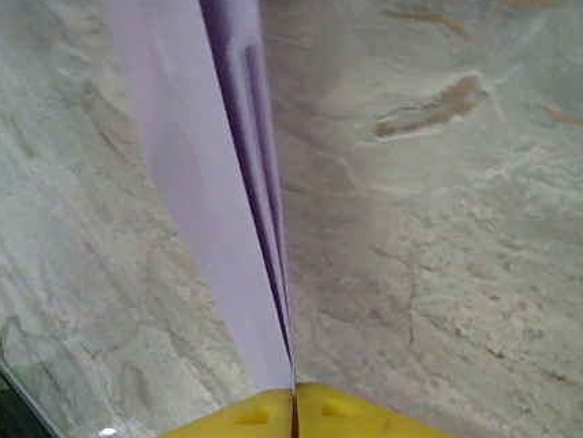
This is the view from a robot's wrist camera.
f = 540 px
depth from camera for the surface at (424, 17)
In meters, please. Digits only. 0.095
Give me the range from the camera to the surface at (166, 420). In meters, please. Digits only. 0.209
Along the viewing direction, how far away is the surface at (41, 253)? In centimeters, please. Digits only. 28.3
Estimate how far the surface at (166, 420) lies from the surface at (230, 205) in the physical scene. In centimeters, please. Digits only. 10.8
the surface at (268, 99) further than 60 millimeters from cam yes
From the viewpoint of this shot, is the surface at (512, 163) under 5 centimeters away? no
